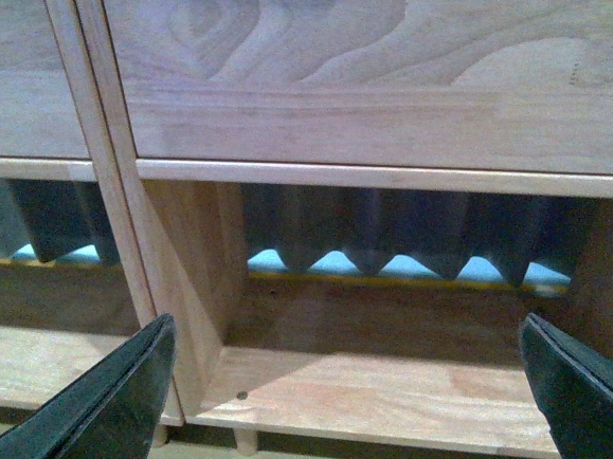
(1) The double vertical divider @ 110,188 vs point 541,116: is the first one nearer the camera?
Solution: no
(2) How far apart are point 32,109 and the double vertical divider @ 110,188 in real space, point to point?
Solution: approximately 86 mm
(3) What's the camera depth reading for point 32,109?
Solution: approximately 346 mm
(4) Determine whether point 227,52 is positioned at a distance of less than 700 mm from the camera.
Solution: yes
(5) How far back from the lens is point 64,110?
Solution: approximately 343 mm
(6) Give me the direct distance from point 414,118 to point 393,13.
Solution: approximately 74 mm
